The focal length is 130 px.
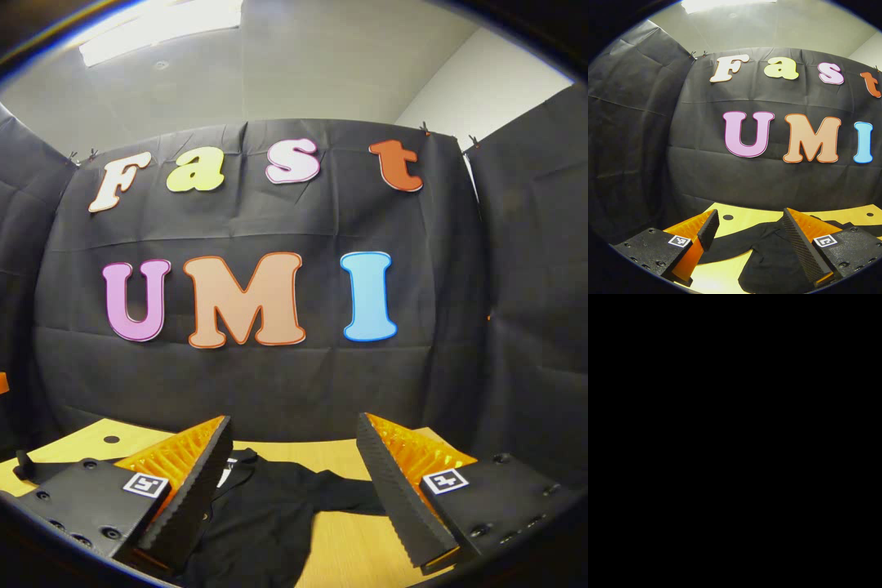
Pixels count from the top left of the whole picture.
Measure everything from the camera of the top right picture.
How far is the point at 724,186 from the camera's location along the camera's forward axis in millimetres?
730

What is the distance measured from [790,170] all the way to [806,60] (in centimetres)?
93.8

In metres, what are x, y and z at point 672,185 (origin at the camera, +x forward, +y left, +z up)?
(0.801, 0.448, -0.301)

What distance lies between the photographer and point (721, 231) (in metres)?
0.42

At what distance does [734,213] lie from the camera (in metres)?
0.58

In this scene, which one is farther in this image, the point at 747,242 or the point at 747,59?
the point at 747,59

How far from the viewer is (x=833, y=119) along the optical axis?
0.58 metres

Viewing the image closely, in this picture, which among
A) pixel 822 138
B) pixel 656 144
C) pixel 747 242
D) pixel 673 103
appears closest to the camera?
pixel 747 242

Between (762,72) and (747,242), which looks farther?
(762,72)

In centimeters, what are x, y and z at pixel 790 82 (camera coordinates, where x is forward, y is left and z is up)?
(68.1, -33.8, 48.0)

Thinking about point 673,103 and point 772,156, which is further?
point 673,103

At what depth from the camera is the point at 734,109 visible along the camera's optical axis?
753 mm

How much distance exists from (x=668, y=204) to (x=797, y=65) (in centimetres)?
146.2

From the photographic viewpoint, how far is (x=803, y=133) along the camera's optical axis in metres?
0.63

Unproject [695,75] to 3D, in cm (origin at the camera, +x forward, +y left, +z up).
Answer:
(87.5, 34.7, 66.5)

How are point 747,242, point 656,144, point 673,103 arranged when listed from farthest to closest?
point 673,103
point 656,144
point 747,242

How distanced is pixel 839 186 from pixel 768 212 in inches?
17.85

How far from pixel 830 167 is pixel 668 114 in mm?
1111

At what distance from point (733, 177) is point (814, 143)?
50.8 centimetres

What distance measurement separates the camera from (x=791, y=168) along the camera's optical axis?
64.7 cm

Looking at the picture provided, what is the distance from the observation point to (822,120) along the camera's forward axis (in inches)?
23.62

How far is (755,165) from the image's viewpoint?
0.70m

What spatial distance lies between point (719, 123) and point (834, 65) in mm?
1038
